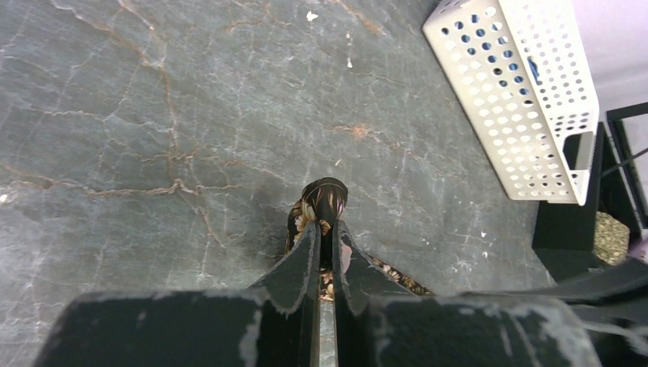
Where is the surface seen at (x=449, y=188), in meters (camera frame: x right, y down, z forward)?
(0.137, 0.005, 0.367)

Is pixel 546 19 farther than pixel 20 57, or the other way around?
pixel 546 19

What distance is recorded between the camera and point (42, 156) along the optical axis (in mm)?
153

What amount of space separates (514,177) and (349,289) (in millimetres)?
425

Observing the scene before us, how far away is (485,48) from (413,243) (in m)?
0.203

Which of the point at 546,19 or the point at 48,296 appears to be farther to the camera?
the point at 546,19

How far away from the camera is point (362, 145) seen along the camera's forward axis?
0.284 m

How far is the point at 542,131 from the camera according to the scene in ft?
1.167

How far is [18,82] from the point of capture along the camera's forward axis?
0.150 m

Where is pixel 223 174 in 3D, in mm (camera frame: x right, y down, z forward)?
(-60, -5, 206)

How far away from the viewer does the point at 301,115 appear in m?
0.246

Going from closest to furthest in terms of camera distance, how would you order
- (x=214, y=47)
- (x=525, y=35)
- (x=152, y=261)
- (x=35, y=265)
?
(x=35, y=265)
(x=152, y=261)
(x=214, y=47)
(x=525, y=35)

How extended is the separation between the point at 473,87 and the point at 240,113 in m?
0.271

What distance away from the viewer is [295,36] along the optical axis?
24.8 centimetres

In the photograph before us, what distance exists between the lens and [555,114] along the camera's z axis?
526mm

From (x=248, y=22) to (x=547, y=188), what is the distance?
38.8cm

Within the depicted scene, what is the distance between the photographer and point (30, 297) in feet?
0.482

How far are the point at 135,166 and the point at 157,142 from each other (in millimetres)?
17

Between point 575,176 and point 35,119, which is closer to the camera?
point 35,119

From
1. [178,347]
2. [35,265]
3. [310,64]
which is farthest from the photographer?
[310,64]

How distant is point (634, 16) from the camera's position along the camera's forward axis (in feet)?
1.547

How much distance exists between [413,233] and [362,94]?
0.448 feet

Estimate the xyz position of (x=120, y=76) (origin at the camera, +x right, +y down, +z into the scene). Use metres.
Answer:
(-0.104, -0.055, 0.175)
